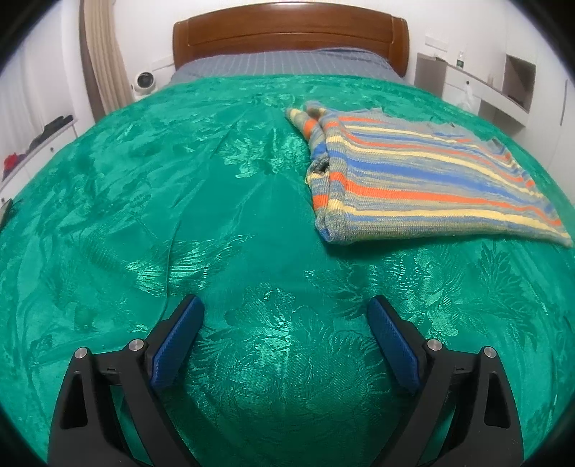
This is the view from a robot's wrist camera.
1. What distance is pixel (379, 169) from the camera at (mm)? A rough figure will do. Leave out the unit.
138
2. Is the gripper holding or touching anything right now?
The gripper isn't holding anything; its jaws are open and empty above the bed.
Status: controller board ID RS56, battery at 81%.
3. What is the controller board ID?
It's RS56.
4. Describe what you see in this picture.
A bed with a wooden headboard stands in a bedroom, with a folded striped cloth lying on its cover and two dark gripper fingers in the foreground.
